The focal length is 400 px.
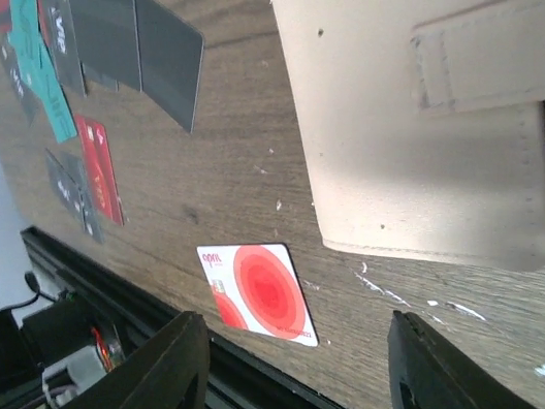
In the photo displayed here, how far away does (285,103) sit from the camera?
0.524ft

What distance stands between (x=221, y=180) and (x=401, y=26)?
5.15 inches

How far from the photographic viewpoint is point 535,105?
8.4 centimetres

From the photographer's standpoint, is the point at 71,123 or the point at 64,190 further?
the point at 64,190

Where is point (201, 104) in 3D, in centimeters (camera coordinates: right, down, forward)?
(-3.5, -5.0, 20.1)

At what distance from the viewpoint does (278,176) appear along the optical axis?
6.99 inches

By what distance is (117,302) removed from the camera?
0.417m

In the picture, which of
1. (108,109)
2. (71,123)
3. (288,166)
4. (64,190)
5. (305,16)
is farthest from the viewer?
(64,190)

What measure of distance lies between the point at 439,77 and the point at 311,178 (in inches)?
2.19

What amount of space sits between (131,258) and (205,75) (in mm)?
209

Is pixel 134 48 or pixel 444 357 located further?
pixel 134 48

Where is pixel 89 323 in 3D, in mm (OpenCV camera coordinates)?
(-208, 135, 470)

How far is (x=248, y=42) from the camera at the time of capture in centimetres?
16.3

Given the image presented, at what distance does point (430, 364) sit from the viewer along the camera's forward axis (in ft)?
0.234

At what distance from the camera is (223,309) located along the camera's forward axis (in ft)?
0.843

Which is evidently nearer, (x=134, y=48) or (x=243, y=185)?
(x=243, y=185)

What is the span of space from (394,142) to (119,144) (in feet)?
0.753

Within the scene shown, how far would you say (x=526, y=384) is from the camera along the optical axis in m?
0.125

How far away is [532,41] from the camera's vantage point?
0.263 feet

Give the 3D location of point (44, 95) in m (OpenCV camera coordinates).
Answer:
(-0.205, -0.098, 0.367)

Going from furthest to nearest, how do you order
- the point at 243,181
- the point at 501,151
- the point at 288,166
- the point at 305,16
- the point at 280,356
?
1. the point at 280,356
2. the point at 243,181
3. the point at 288,166
4. the point at 305,16
5. the point at 501,151

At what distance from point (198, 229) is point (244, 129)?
0.085m

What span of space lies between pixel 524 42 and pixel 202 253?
0.206 meters
